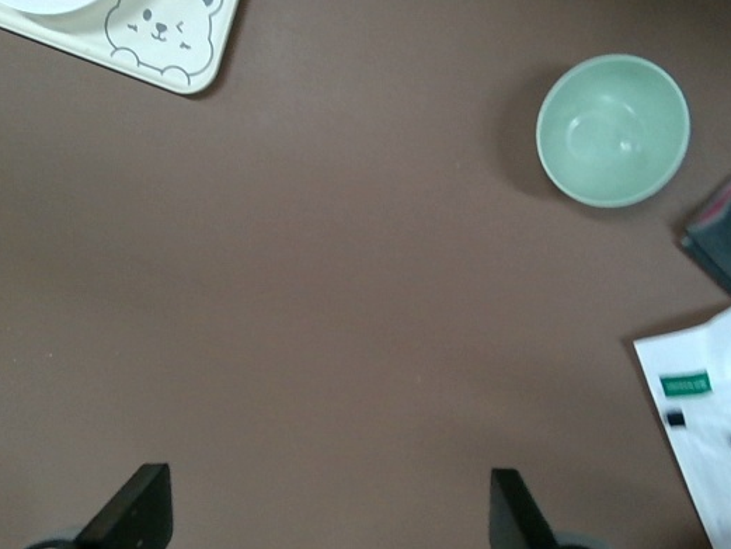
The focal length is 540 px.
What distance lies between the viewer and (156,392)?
0.594m

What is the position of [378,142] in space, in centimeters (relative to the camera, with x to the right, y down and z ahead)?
(1.2, -12.7, 52.5)

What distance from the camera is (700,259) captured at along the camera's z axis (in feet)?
1.619

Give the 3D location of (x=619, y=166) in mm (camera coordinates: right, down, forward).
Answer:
(227, -97, 482)

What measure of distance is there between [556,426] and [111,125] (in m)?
0.546

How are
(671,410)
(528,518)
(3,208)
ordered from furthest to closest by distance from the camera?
1. (3,208)
2. (671,410)
3. (528,518)

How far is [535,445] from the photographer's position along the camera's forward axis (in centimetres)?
54.4

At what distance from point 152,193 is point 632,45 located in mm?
481

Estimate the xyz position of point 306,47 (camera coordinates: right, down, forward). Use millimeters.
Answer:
(-56, -218, 522)

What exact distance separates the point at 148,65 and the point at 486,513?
1.877 feet

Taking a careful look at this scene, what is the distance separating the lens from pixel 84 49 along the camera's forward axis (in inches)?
21.63

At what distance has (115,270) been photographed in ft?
1.902

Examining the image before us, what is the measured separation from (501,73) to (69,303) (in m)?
0.507

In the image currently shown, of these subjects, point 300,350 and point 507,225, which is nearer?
point 507,225

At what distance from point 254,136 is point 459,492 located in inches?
16.53

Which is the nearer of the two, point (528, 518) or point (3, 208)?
point (528, 518)

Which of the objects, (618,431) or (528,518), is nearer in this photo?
(528,518)

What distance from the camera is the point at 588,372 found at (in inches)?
20.74

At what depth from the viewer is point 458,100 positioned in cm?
50.9

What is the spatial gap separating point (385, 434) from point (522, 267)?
0.222m

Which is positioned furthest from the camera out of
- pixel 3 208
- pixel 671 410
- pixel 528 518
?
pixel 3 208

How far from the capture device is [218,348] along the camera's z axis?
0.577 m

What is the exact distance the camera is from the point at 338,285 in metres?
0.550
